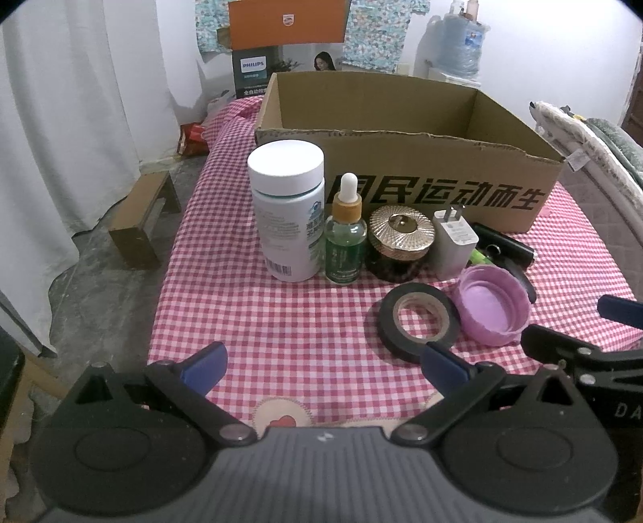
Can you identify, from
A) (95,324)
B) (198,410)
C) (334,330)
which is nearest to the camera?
(198,410)

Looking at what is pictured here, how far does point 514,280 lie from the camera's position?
0.234m

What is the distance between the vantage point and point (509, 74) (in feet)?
4.753

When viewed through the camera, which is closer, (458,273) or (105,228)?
(458,273)

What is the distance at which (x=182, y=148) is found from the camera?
4.028ft

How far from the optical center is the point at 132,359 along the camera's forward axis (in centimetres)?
66.4

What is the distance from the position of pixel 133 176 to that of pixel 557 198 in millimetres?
1484

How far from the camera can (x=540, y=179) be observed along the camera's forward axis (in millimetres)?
240

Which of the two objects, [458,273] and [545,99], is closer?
[458,273]

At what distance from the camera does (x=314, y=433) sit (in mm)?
62

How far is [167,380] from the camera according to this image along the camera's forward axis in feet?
0.264

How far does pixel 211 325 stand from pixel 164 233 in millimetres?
892

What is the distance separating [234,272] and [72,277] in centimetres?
99.9

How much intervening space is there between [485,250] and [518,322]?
8.8 centimetres

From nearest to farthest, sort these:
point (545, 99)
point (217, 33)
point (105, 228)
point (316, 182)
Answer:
1. point (316, 182)
2. point (217, 33)
3. point (105, 228)
4. point (545, 99)

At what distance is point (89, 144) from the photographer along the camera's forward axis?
0.826m

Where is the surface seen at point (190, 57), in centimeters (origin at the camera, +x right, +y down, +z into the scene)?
(-74.2, -119.5, 120.7)

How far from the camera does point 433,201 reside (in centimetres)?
26.4

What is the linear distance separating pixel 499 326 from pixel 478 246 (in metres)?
0.096

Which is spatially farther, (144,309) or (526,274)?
(144,309)

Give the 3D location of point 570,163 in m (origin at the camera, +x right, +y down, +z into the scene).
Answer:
(0.624, -0.282, 0.533)

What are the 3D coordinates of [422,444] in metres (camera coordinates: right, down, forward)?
(0.022, 0.038, 0.057)

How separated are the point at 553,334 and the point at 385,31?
1930mm
